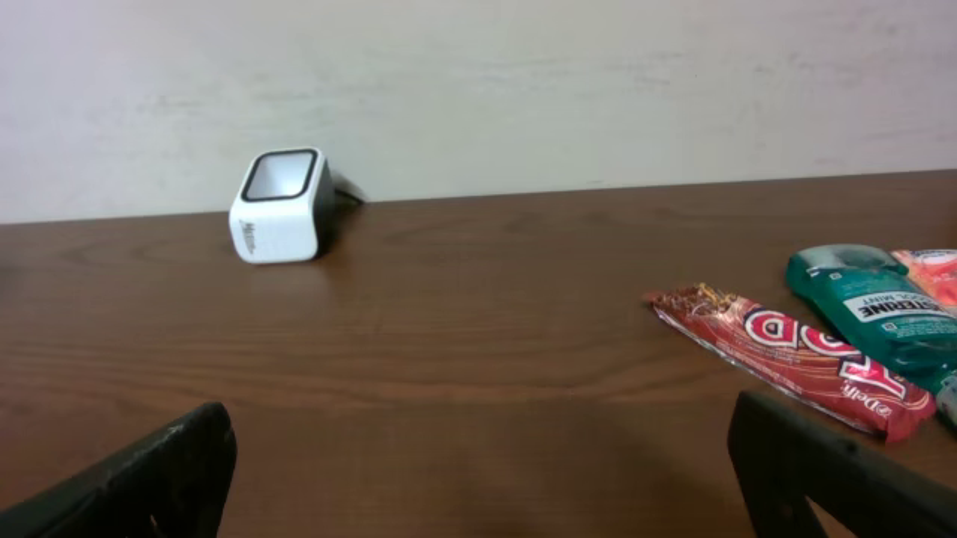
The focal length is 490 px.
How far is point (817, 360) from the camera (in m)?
0.284
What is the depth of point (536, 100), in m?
0.549
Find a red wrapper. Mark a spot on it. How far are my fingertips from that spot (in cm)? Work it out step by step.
Where the fingertips would meet: at (473, 445), depth ≈ 9.5 cm
Red wrapper: at (818, 371), depth ≈ 28.3 cm
Ahead = object depth − fingertip depth = 28.3 − 9.5 = 18.8 cm
Right of the fingertips ≈ 20.3 cm
Down from the fingertips ≈ 2.7 cm
Total distance = √(ahead² + right² + down²) = √(18.8² + 20.3² + 2.7²) = 27.8 cm
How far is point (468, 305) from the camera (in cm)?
41.3
